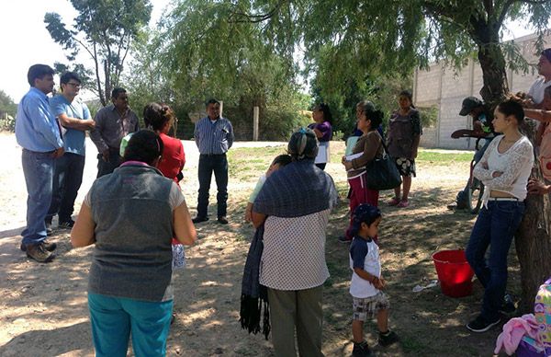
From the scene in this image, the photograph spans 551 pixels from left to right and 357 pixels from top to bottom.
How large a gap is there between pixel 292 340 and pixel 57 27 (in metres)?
39.3

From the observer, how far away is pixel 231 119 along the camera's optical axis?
31062 mm

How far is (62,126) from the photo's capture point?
6207 mm

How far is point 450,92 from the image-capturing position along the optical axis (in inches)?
1158

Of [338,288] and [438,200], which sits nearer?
[338,288]

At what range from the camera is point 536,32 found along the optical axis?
4.83m

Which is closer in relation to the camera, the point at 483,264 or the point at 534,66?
the point at 483,264

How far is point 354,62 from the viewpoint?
6.38 metres

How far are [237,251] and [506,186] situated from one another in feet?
11.4

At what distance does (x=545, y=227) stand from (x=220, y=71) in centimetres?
405

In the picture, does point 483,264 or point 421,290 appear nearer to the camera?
point 483,264

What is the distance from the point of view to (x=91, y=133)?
6391mm

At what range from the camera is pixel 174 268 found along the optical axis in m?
3.74

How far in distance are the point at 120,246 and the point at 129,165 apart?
17.4 inches

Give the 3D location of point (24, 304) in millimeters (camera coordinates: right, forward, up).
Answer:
(-2276, 4273, -1136)

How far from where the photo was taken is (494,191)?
3.48m

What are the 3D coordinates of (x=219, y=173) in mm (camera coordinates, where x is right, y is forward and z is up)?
(-864, 7211, 77)

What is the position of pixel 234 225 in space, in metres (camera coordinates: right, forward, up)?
(-0.62, 7.20, -0.72)

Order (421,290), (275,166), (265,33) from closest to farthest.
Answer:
1. (275,166)
2. (421,290)
3. (265,33)

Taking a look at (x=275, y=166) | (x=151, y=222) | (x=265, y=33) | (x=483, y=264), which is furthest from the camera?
(x=265, y=33)

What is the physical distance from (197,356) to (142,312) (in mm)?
1097

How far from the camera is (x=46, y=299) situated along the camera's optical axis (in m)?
4.38

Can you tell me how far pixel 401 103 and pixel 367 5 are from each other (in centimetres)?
268
